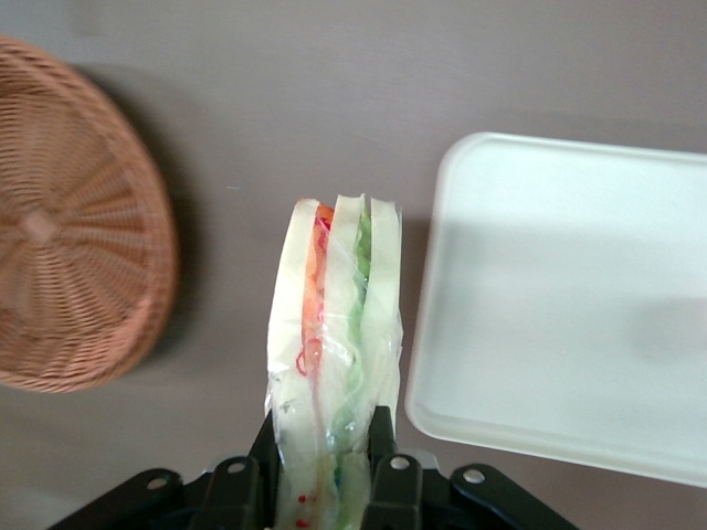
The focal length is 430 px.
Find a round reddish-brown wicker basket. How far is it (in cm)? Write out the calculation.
Position in the image: (90, 242)
Edges: (88, 82), (88, 387)
Size in pixels = 387 - 82 = 305 px
Real size ≈ 24.7 cm
Depth = focal length × real size / size in pixels = 430 × 24.7 / 305 = 34.8 cm
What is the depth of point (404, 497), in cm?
9.8
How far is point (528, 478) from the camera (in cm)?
39.7
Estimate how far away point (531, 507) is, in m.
0.095
